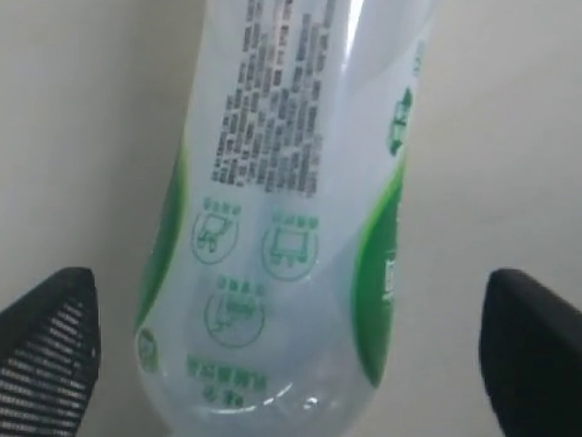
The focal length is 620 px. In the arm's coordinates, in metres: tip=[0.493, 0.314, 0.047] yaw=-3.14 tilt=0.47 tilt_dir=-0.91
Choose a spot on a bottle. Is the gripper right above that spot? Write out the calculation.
Bottle: at (291, 179)
Where the gripper would land: (306, 305)
Offset right in the image ≈ -0.004 m
Offset up in the image ≈ 0.026 m
Image right, in the arm's axes = (cos(yaw), sin(yaw)) = (cos(-3.14), sin(-3.14)) = (-1.000, -0.002)
Image up, in the arm's axes = (-sin(yaw), cos(yaw)) = (0.002, -1.000)
Move = offset right × image right + offset up × image up = -0.004 × (-1.000, -0.002) + 0.026 × (0.002, -1.000) = (0.004, -0.026) m
Goal = tip + move = (0.493, 0.314) + (0.004, -0.026) = (0.497, 0.288) m
Length of the move = √(0.004² + (-0.026)²) = 0.026 m
Lined up (within 0.02 m)? 0.026 ≥ 0.02, so no
